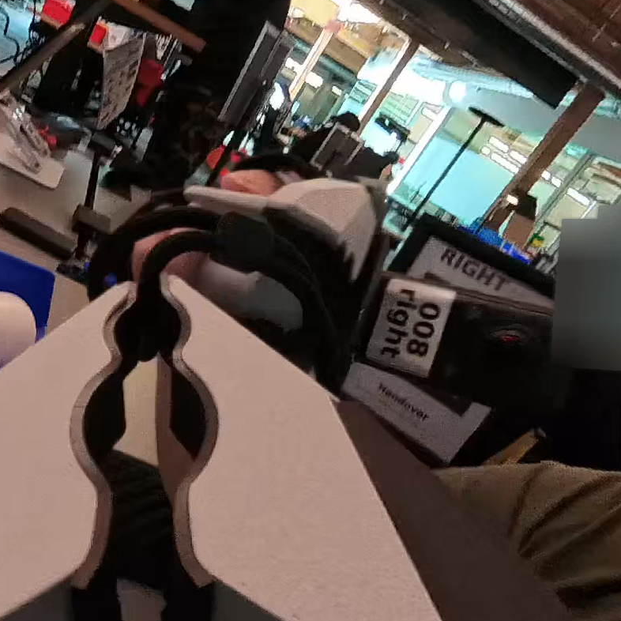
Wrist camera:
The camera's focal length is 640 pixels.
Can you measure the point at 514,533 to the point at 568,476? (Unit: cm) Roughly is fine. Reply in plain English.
Roughly 6 centimeters.
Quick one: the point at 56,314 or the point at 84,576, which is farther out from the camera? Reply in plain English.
It's the point at 56,314.
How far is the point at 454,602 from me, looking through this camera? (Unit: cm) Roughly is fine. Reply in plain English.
About 7 centimeters.
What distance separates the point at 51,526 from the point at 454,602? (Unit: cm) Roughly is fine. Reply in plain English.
It comes to 5 centimeters.
